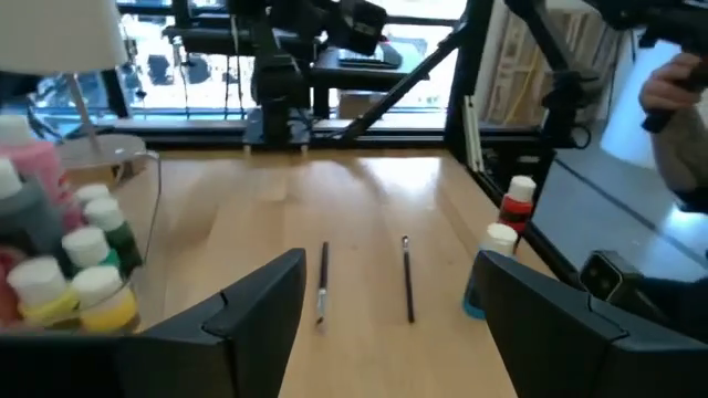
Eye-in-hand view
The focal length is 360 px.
Query: Suppose this photo were printed on window glass so it reads correctly from indoors. Seen from outdoors, is the red bottle at (517, 202) to the left or right of the white cap at (84, 243)?
Result: left
Query: If the only one of the white cap at (84, 243) and the red bottle at (517, 202) left unmoved is the one nearest the lens, is the red bottle at (517, 202) left unmoved?
Result: no
Query: If a background remover erased everything farther away than the nearer of the red bottle at (517, 202) and the white cap at (84, 243), would the red bottle at (517, 202) be erased?
Result: yes
Query: An arm moving in from the image's left side grabs the first object it reaches horizontally. Which is it, the white cap at (84, 243) or the red bottle at (517, 202)?
Result: the white cap
